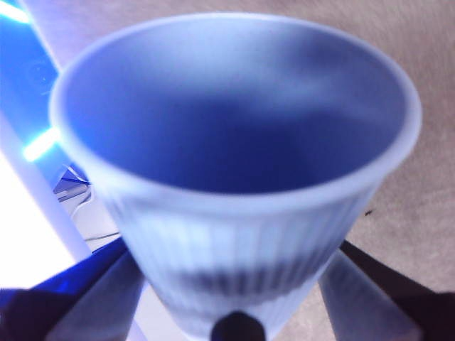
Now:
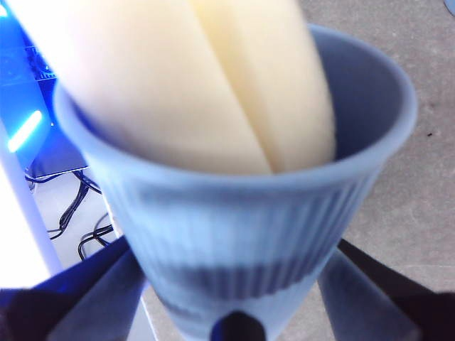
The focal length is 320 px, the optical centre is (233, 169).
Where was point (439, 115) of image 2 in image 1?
out of view
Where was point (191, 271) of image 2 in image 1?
moved
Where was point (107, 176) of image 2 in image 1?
moved
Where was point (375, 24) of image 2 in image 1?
out of view
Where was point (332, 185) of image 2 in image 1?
moved
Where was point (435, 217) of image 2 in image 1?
out of view
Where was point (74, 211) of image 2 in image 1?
hidden
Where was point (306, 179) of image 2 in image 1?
moved
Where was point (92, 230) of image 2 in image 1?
hidden
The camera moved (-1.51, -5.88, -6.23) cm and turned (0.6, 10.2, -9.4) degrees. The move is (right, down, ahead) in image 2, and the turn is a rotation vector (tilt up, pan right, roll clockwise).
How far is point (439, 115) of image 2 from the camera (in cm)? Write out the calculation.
Match in image 1: out of view, so can't triangulate
Depth ≈ 25.6 cm
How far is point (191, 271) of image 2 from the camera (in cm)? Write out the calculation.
Match in image 1: it moved, so can't triangulate
Depth ≈ 7.9 cm
